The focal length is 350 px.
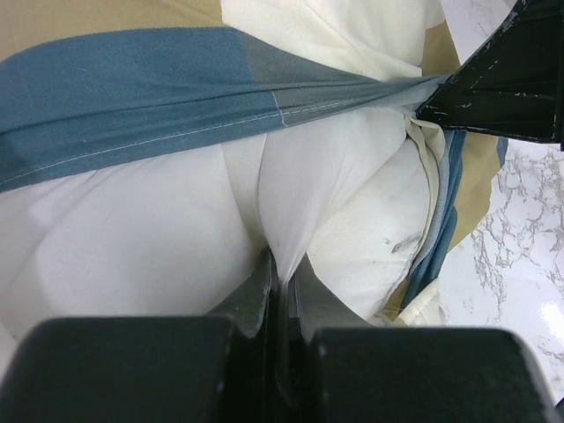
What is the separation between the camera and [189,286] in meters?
0.150

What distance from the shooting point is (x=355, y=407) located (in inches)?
1.18

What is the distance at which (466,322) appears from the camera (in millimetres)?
320

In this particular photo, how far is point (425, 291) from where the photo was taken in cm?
21.1

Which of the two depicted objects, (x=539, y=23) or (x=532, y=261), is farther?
(x=532, y=261)

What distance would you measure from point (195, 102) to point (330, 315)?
121 millimetres

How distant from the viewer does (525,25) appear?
0.502 feet

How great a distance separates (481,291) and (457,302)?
0.027 meters

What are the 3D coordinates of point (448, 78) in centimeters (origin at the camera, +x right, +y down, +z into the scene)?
(9.3, -7.7, 19.7)

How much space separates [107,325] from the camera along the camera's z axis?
0.035m

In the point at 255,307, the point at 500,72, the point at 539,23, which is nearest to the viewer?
the point at 255,307

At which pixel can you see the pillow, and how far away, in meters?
[132,238], 0.150 meters

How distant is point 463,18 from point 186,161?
1.112ft

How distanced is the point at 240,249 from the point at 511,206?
303 millimetres

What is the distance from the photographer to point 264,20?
0.172 metres

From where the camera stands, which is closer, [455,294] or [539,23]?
[539,23]

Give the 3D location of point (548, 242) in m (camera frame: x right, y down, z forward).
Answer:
(0.258, 0.029, 0.336)

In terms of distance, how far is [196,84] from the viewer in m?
0.160
